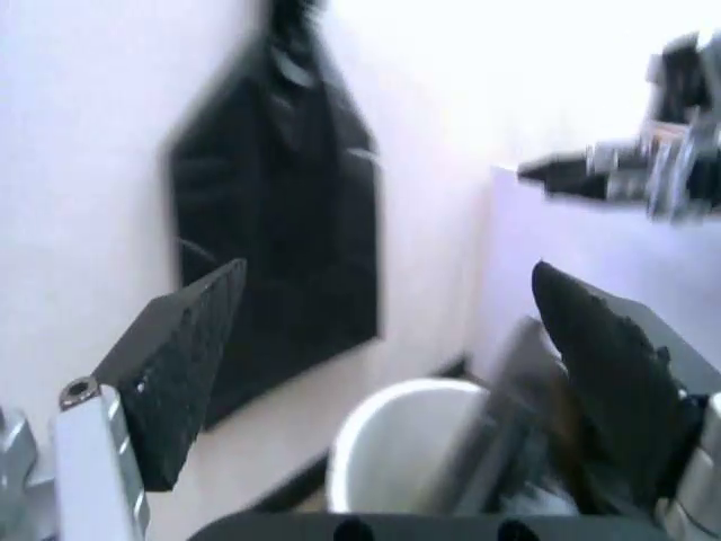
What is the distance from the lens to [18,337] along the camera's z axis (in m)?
0.337

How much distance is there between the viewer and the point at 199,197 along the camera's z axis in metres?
0.394

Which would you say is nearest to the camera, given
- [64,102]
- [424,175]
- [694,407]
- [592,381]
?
[694,407]

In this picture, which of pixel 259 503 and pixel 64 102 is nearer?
pixel 64 102

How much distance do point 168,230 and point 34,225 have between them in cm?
11.2

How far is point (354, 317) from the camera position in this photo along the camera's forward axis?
586 mm

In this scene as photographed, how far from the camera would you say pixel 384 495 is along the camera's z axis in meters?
0.419

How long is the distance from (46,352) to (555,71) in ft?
3.860

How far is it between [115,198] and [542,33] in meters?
0.984

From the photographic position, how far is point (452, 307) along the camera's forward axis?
86.2 centimetres

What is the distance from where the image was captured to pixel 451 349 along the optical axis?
2.949 feet

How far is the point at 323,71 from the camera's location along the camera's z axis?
0.480 meters

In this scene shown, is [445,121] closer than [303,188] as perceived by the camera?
No

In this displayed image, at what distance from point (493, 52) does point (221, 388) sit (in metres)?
0.731

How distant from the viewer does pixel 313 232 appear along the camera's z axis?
0.505 m

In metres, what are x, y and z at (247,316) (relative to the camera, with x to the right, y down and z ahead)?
(-0.137, 0.040, 0.453)

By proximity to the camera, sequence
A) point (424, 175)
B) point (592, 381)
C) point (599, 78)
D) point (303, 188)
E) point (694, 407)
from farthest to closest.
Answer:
1. point (599, 78)
2. point (424, 175)
3. point (303, 188)
4. point (592, 381)
5. point (694, 407)

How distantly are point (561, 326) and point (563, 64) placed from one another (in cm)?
115.9

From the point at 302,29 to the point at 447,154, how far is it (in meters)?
0.389

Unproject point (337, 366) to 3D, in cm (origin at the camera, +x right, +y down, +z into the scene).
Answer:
(-3.6, 12.2, 63.4)

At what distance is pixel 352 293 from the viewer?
574 millimetres

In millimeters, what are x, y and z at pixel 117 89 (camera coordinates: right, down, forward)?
(-231, -132, 351)

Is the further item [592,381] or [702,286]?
[702,286]
